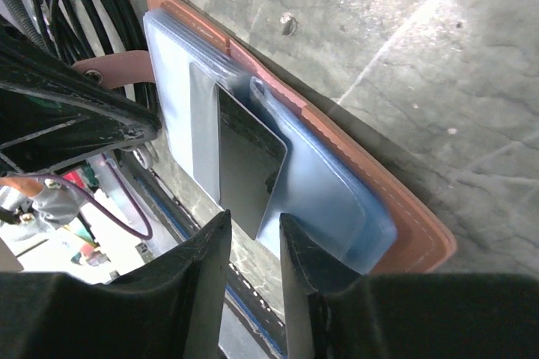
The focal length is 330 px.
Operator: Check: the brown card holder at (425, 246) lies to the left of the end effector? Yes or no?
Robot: No.
